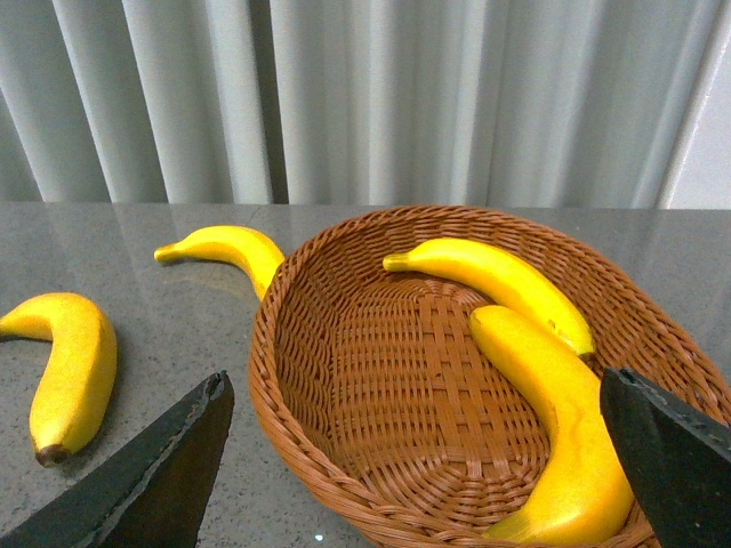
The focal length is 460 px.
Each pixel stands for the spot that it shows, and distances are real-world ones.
Question: What distance is there between the point at (174, 524) and the point at (199, 210)? No need to be exact. Say it as you would aloud.
Answer: sixty centimetres

Question: Please tell me the depth of the point at (624, 63) as seen from the camera. No need to be exact. Say it as you would aloud.
Answer: fifty-six centimetres

Question: Find the distance between the point at (174, 524) and the camera. No need to be exact. Say it as you would aloud.
Answer: seven centimetres

Question: how far is it the point at (571, 258) to the point at (624, 63)
No need to be exact. Say it as you would aloud.
Answer: thirty-five centimetres

Question: distance camera the point at (571, 438)
No need to be exact. Say it as you would aloud.
Answer: twenty-three centimetres

